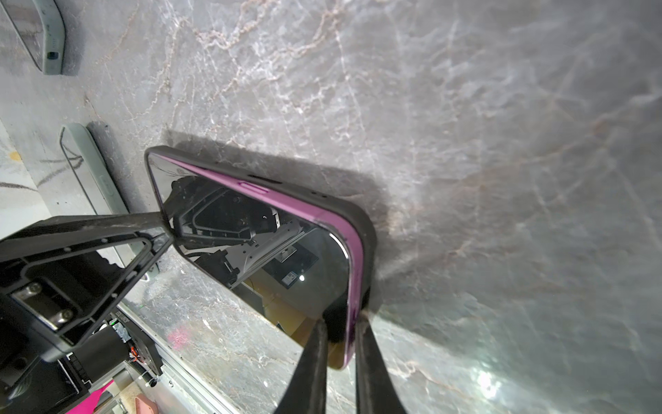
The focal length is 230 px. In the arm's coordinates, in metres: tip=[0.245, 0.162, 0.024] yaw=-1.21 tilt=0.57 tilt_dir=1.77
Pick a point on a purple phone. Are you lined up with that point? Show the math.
Purple phone: at (277, 239)
Going straight down, the gripper lands at: (338, 330)
Error right in the picture ≈ -0.030 m
Error up in the picture ≈ 0.031 m
Picture right, in the arm's axes = (cos(yaw), sin(yaw)) = (cos(-1.21), sin(-1.21)) = (0.353, -0.936)
Picture up, in the arm's axes = (-sin(yaw), cos(yaw)) = (0.936, 0.353)
Move = error right × picture right + error up × picture up = -0.030 × (0.353, -0.936) + 0.031 × (0.936, 0.353) = (0.018, 0.039) m
Goal = tip + move = (0.245, 0.162) + (0.018, 0.039) = (0.263, 0.201) m
Length of the move = √(0.018² + 0.039²) = 0.043 m
Lined up (within 0.02 m)? 0.043 ≥ 0.02, so no
